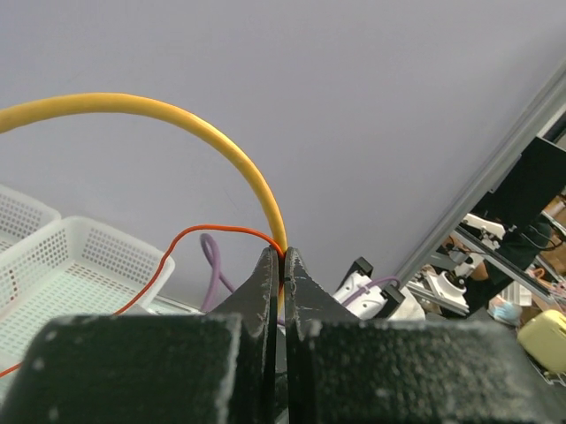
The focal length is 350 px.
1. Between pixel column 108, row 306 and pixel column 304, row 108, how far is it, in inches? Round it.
23in.
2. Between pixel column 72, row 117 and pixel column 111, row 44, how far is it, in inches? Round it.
7in.
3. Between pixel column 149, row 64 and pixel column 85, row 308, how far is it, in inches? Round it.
20in.
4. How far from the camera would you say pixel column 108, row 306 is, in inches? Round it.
29in.
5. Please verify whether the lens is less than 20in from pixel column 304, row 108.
No.
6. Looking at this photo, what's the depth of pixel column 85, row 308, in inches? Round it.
28in.
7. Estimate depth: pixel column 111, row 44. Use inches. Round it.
24in.
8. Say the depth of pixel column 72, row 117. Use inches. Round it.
26in.
